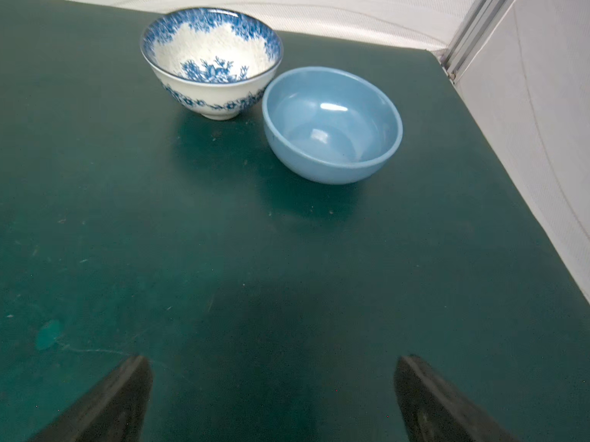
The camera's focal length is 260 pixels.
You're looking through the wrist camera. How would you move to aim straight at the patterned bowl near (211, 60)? Shift 0.061 meters to the left and 0.110 meters up.
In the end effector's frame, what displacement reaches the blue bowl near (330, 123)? 0.063 meters to the right, 0.056 meters up and 0.218 meters forward to get there.
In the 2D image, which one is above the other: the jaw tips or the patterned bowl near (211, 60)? The patterned bowl near (211, 60) appears above the jaw tips in the 2D image.
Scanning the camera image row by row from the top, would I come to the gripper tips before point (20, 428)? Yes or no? Yes.
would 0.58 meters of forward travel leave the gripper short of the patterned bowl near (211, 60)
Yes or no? No
